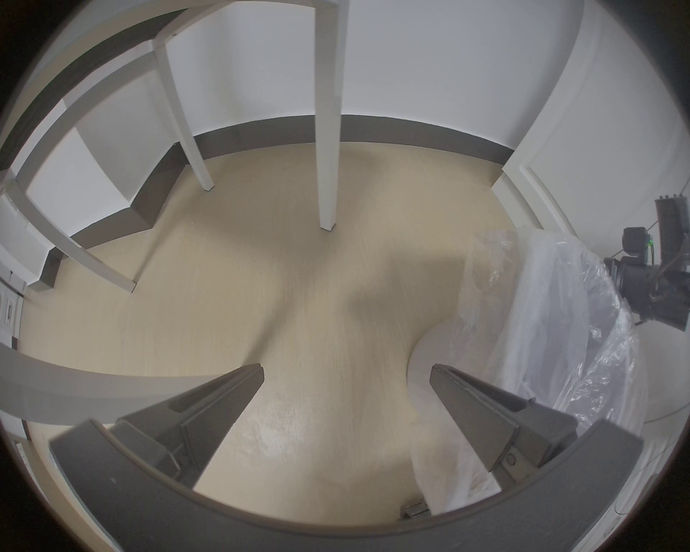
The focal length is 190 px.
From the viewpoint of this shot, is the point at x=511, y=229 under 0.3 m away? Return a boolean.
false
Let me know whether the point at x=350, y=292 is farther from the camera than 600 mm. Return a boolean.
false
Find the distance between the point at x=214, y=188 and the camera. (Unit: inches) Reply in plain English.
The estimated depth of the point at x=214, y=188 from the camera is 16.4 in.
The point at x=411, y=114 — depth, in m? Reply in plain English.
From the lens, the point at x=411, y=114 is about 0.460 m away.
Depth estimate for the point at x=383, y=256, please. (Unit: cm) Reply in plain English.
The estimated depth of the point at x=383, y=256 from the camera is 36.4 cm.
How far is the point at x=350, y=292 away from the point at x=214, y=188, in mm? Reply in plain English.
The distance separating the point at x=350, y=292 and the point at x=214, y=188 is roughly 467 mm.
